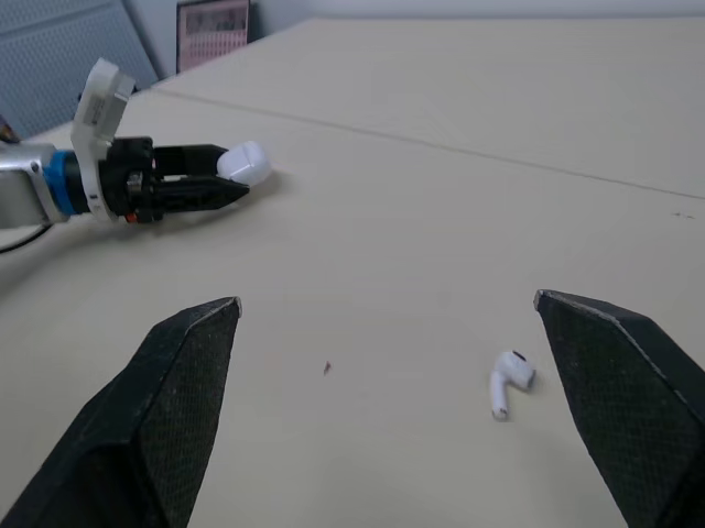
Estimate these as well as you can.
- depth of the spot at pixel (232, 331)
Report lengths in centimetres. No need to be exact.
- ~10 centimetres.
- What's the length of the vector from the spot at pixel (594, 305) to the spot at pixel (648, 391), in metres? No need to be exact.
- ~0.02 metres.
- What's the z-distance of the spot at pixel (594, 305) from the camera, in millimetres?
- ~84 millimetres.
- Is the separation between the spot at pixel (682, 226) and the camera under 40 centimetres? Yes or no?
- Yes.
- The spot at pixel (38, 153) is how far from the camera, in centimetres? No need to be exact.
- ~31 centimetres.
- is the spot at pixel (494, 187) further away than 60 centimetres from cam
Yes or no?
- No.
